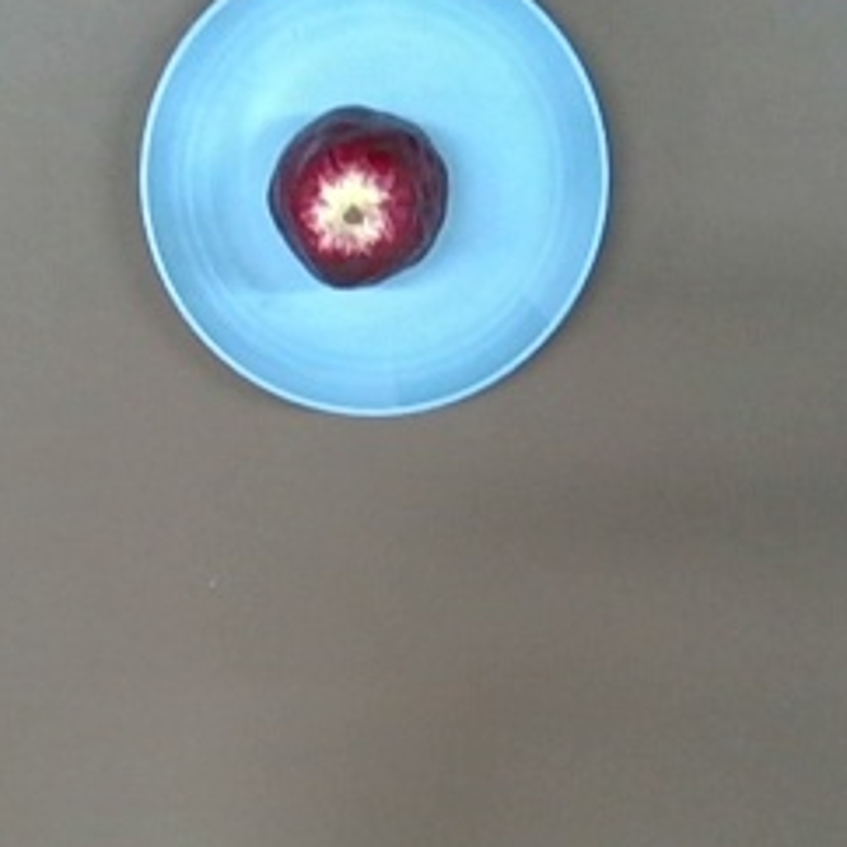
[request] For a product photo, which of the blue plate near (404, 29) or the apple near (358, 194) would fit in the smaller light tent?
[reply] the apple
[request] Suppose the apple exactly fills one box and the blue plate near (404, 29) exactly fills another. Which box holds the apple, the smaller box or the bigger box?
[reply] the smaller box
